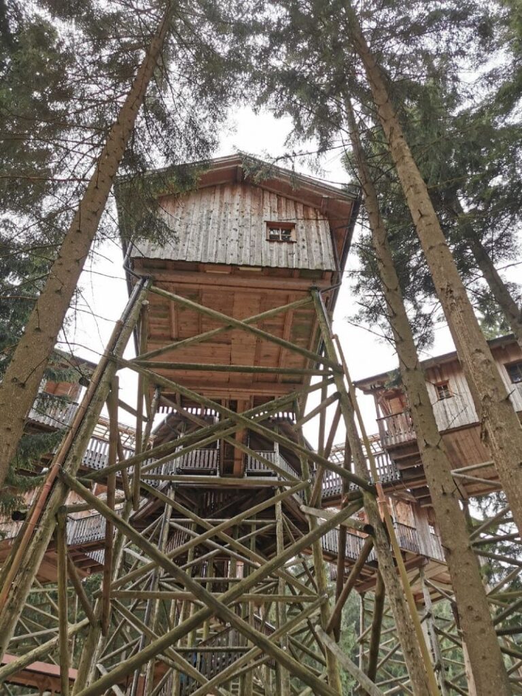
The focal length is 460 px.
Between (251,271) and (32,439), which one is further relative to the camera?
(32,439)

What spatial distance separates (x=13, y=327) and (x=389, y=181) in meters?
9.44

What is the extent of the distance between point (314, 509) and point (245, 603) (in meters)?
5.48

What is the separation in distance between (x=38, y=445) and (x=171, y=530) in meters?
4.29

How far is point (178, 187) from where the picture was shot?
813cm

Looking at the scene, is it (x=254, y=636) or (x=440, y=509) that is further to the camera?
(x=440, y=509)

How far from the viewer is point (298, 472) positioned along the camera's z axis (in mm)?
15508

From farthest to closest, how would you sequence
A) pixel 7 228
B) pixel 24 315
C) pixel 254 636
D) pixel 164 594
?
pixel 24 315 → pixel 7 228 → pixel 164 594 → pixel 254 636

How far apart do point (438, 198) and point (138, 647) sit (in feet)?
40.7

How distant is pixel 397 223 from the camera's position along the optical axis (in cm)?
1098

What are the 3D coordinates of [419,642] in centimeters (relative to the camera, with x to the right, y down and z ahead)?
(129, 239, 374)

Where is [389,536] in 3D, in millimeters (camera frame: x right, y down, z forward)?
(1215, 1788, 4367)

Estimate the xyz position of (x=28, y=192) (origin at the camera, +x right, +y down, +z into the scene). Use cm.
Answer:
(-331, -221, 654)

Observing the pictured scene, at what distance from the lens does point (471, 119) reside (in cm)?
1092

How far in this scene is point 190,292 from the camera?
7824 mm

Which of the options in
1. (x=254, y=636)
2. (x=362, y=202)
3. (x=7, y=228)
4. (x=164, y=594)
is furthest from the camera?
(x=362, y=202)

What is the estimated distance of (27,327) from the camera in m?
4.24

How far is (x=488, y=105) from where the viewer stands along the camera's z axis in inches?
459

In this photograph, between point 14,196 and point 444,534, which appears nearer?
point 444,534

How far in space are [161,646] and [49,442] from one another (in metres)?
7.17

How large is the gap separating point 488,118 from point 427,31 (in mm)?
2990

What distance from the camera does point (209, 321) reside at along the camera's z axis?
8.17 metres

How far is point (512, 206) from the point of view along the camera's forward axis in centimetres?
1130
